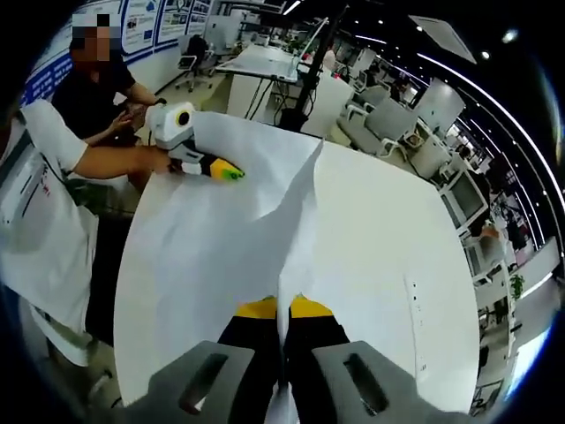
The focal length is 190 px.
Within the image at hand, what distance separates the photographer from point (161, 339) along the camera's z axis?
0.17 metres

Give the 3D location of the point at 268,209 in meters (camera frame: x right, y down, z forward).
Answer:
(-0.026, -0.009, 0.344)

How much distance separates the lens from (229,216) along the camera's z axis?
12.25 inches

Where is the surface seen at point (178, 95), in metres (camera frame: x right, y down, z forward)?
(-1.508, -1.719, 1.969)

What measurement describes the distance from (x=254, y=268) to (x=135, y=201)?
22.76 inches

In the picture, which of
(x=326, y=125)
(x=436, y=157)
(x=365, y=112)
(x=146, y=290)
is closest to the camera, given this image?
(x=146, y=290)

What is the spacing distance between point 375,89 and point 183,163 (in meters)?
3.00

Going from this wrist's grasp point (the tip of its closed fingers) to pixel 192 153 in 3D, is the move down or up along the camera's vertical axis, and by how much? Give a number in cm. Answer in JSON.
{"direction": "up", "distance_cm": 15.0}

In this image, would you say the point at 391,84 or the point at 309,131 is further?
the point at 391,84

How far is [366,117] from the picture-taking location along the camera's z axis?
178.5 cm

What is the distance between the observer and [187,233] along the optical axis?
0.27m

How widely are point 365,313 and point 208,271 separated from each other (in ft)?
0.92

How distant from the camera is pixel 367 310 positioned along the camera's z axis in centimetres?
28.7

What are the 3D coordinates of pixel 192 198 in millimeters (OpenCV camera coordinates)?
(-163, -29, 308)

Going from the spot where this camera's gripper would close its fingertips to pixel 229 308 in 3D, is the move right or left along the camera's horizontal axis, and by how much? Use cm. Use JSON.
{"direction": "left", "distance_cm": 8.7}

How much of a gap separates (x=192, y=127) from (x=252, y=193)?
0.549 ft

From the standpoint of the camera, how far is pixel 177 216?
279 millimetres

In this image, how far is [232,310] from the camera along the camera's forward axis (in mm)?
230

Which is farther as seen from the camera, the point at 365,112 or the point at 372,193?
the point at 365,112

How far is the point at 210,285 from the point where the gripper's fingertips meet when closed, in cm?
16.8

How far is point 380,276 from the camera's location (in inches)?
13.31

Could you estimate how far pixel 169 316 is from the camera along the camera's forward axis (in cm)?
19.3

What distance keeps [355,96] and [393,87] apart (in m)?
1.54

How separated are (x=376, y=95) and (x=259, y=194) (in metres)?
2.82

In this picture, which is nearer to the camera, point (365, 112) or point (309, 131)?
point (365, 112)

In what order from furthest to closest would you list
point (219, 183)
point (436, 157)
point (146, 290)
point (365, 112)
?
point (436, 157) → point (365, 112) → point (219, 183) → point (146, 290)

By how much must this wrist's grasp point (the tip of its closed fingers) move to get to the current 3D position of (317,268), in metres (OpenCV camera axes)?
(0.048, 0.037, 0.181)
